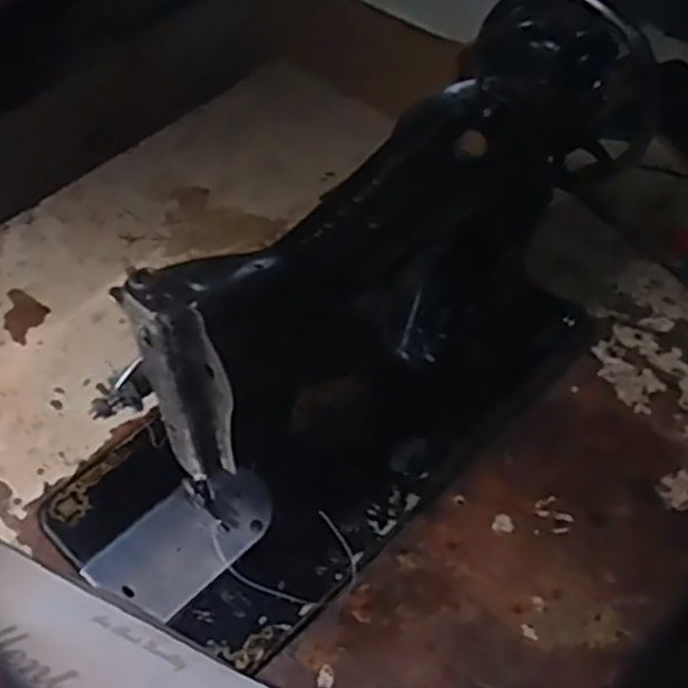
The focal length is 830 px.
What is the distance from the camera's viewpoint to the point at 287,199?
2.363 feet

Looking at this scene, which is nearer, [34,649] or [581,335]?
[34,649]

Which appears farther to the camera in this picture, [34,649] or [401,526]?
[401,526]

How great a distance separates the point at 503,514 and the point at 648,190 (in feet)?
1.054

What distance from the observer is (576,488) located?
1.716ft

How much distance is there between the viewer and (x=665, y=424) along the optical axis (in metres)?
0.553

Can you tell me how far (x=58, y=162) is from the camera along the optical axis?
79.7 cm

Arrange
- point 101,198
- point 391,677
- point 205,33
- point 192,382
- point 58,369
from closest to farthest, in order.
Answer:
point 192,382 → point 391,677 → point 58,369 → point 101,198 → point 205,33

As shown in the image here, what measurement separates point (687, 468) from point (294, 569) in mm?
258

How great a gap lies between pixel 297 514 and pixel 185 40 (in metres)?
0.541

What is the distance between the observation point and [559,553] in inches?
19.49

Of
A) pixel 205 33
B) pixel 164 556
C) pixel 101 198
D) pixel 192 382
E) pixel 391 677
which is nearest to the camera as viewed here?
pixel 192 382

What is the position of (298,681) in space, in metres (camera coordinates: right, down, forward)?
(-0.025, 0.184, 0.445)

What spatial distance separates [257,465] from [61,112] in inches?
18.61

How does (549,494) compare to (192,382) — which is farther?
(549,494)

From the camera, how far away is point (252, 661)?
0.452m

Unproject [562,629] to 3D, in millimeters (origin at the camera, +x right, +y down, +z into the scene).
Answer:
(123, 160, 462)

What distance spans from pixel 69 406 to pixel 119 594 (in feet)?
0.499

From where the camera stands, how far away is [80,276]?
0.645 meters

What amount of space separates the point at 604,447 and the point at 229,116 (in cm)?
43.5

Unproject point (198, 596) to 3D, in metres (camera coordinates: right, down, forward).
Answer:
(-0.085, 0.147, 0.477)

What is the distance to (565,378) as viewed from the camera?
0.581 metres

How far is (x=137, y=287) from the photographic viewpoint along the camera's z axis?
37.0 cm
